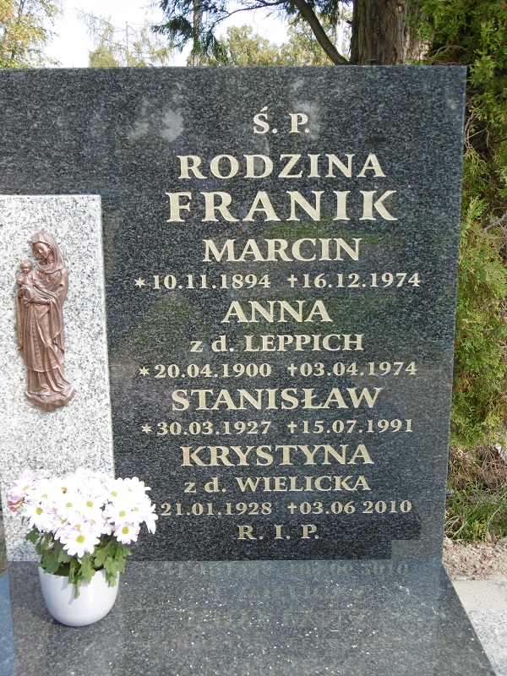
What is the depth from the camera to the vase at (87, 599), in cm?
131.9
